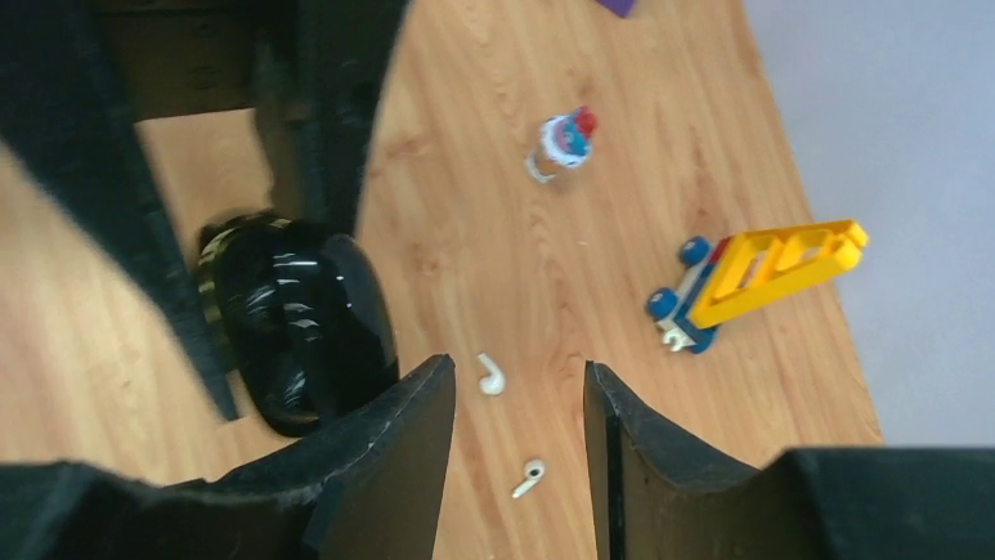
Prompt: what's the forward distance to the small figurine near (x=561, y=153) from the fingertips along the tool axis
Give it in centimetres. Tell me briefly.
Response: 26.9 centimetres or so.

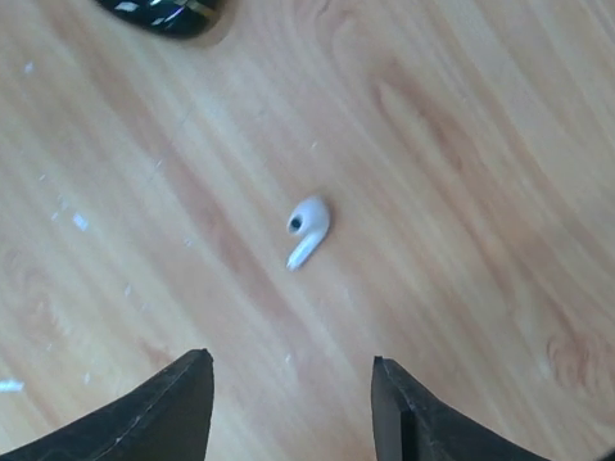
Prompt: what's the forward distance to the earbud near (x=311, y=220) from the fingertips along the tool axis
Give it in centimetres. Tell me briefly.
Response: 8.3 centimetres or so.

